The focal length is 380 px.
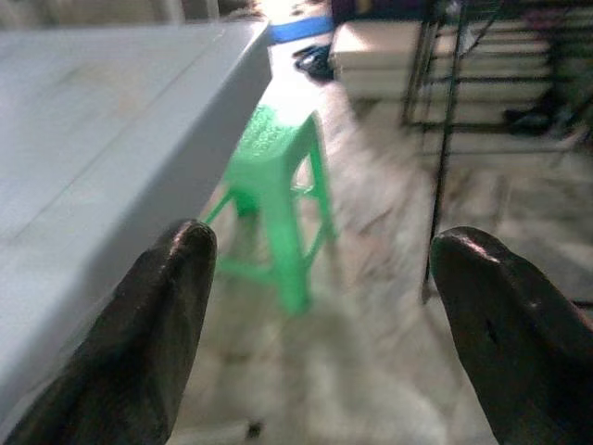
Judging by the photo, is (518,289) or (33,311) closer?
(518,289)

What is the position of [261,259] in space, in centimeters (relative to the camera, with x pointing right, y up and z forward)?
(-11.1, -10.4, 105.9)

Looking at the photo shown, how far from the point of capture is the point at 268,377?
0.825 meters

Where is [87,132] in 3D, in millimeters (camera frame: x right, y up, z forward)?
(-124, 52, 216)

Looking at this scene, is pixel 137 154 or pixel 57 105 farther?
pixel 57 105

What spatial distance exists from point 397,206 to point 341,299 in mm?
395

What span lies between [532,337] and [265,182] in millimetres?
659

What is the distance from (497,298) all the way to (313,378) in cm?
81.3

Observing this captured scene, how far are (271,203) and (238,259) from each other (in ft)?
1.247

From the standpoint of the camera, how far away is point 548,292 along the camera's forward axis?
0.218ft

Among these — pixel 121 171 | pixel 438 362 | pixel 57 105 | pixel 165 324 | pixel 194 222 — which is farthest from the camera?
pixel 438 362

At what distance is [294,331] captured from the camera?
0.891 meters

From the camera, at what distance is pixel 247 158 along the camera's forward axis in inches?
27.35

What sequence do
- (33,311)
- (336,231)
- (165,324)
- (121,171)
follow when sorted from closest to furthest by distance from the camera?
(165,324) → (33,311) → (121,171) → (336,231)

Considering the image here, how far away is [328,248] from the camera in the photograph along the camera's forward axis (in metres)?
1.071

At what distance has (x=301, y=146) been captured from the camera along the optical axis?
786 millimetres

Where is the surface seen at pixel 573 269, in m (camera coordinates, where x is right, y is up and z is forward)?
(0.686, -0.120, 0.949)

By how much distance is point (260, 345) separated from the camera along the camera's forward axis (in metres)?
0.872

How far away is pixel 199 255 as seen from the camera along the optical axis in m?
0.087

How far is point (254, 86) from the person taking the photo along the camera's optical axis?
0.299m

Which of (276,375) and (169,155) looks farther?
(276,375)

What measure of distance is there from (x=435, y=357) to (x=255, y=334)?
41.0cm

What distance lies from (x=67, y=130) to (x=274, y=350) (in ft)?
2.408
